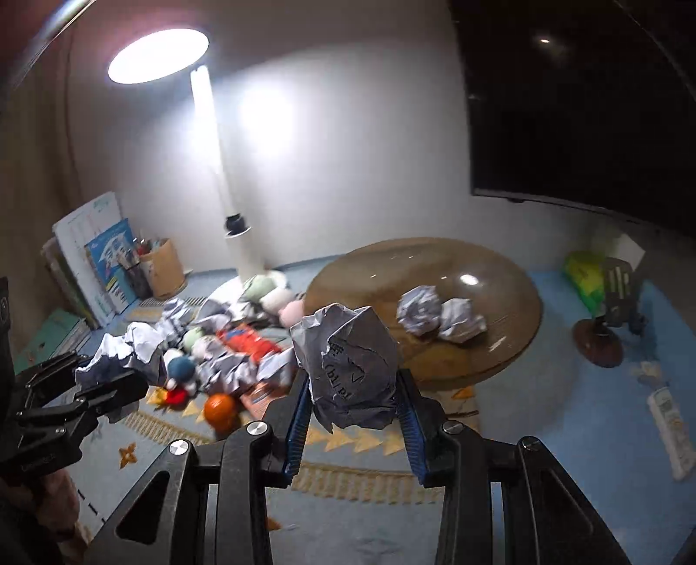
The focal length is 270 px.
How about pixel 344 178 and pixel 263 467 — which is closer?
pixel 263 467

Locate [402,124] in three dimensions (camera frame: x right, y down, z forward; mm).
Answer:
(77, -276, 328)

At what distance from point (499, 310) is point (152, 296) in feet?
2.373

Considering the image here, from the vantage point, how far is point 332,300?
13.39 inches

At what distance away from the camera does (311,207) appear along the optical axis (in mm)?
436

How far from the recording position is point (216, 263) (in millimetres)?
540

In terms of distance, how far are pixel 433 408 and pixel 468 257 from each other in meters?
0.316

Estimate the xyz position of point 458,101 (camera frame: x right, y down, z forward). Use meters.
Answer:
(0.159, -0.307, 0.286)

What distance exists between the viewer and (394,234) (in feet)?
1.441

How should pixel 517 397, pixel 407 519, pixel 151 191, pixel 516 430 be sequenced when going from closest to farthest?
pixel 407 519
pixel 516 430
pixel 517 397
pixel 151 191

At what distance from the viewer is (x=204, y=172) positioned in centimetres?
41.8

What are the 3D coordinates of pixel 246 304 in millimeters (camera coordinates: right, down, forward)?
(-155, -5, 379)

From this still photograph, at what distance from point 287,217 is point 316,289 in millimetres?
202

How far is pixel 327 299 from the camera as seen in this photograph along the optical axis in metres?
0.334

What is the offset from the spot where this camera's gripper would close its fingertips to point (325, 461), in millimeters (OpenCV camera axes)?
(-24, 101, 82)

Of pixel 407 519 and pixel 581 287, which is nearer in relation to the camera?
pixel 407 519

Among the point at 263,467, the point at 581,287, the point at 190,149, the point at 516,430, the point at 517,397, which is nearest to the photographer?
the point at 263,467

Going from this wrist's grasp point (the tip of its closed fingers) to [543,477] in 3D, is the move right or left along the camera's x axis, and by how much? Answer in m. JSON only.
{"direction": "right", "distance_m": 0.053}

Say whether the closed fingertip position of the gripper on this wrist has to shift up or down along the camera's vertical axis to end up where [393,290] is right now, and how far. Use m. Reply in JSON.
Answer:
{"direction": "up", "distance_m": 0.061}

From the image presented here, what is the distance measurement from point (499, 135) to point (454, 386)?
0.902ft

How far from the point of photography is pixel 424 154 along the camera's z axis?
350 millimetres

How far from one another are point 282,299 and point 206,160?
0.328m

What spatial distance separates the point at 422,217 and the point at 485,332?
219mm

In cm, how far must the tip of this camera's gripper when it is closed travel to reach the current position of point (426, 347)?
18.8

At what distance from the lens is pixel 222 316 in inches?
13.20

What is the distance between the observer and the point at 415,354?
291mm

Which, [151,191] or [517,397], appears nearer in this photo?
[517,397]
